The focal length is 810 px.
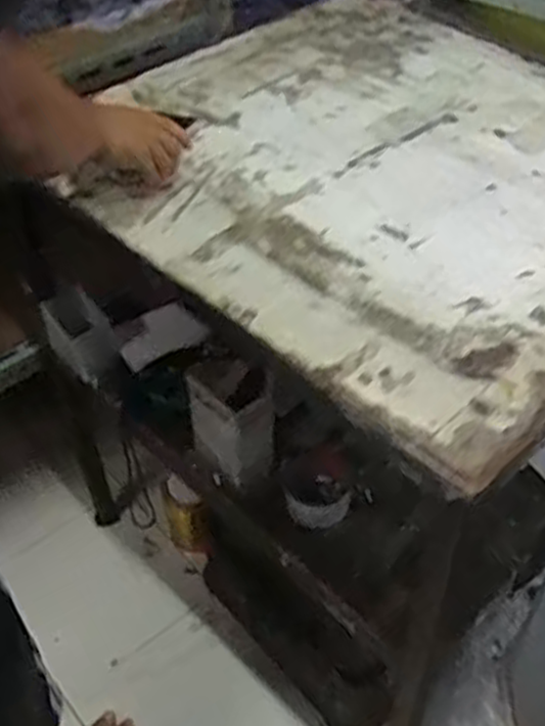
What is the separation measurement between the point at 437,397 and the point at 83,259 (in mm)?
543

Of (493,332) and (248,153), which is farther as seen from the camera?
(248,153)

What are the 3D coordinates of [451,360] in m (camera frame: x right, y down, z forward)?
(0.157, -0.002, 0.704)

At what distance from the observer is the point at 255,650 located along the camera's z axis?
1.326 meters

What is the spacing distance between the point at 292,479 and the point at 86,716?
22.75 inches

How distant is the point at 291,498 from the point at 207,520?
34.3 cm

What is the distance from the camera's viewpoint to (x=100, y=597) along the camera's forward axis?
1.387m

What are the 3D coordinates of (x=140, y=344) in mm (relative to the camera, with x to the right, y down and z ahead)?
(-190, -27, 1174)

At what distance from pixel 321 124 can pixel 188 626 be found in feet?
2.776

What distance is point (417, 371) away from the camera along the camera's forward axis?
697mm

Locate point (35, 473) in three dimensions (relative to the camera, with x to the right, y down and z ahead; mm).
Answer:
(-404, 189, 1385)

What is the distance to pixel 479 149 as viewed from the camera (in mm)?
939

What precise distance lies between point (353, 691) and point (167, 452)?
0.469 metres

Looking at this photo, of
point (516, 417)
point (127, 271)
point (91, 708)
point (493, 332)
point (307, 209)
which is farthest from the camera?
point (91, 708)

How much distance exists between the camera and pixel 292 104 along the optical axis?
1.016 metres

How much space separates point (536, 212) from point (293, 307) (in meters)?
0.302

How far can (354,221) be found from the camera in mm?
848

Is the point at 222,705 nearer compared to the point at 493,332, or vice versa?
the point at 493,332

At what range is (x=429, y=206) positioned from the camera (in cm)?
86.5

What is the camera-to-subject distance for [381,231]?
83.7cm

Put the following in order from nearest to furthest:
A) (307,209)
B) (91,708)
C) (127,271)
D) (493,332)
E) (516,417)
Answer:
1. (516,417)
2. (493,332)
3. (307,209)
4. (127,271)
5. (91,708)

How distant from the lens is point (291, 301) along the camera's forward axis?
0.766 meters
